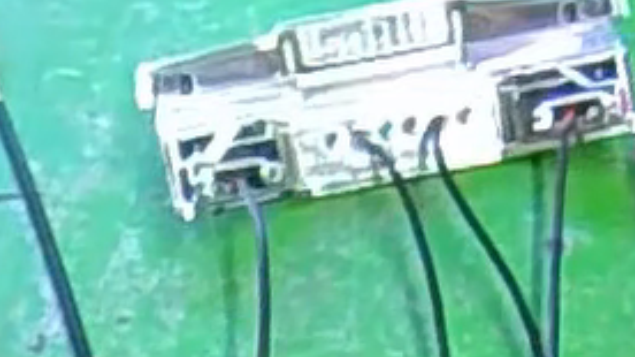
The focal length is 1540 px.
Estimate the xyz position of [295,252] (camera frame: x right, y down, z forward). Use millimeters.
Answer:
(-4, 15, 307)

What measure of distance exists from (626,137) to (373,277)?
59 millimetres

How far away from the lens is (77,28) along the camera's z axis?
35.2 cm

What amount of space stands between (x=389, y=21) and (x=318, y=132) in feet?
0.10

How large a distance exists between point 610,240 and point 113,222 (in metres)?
0.10

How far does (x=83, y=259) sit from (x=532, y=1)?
0.11m

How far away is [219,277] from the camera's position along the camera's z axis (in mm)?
306

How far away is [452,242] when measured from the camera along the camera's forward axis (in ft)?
1.01

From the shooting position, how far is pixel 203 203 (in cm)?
30.3

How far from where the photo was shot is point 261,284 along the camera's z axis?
303 millimetres

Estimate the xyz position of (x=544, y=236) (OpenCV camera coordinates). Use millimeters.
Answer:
(45, 11, 302)

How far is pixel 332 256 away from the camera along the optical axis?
0.31m

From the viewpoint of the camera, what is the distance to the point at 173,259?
309mm

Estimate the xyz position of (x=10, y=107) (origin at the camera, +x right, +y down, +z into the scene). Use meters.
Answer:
(-0.066, -0.015, 0.336)

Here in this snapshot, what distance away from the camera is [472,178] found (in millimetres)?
315

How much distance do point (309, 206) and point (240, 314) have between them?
2.7 cm

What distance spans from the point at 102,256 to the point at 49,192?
0.02 m

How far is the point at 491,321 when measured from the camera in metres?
0.29
